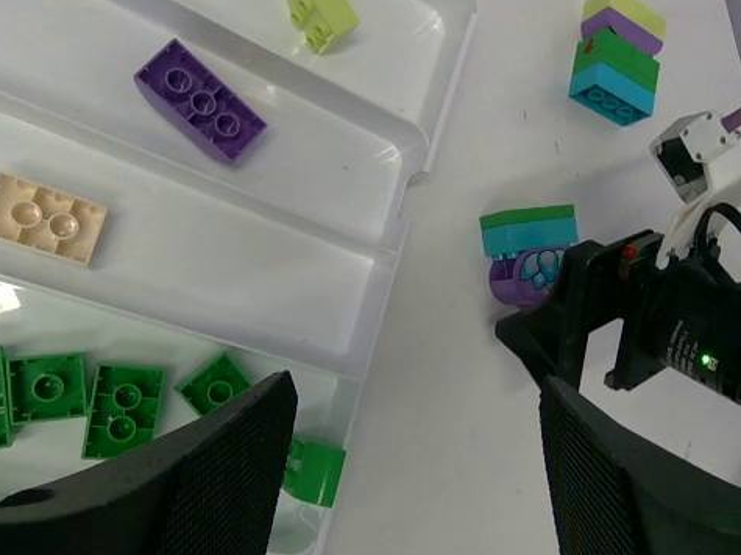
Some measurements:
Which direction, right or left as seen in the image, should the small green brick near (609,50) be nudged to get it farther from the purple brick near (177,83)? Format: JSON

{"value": "right"}

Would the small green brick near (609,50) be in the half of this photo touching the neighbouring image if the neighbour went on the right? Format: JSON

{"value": "yes"}

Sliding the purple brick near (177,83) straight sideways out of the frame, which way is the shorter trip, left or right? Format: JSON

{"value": "left"}

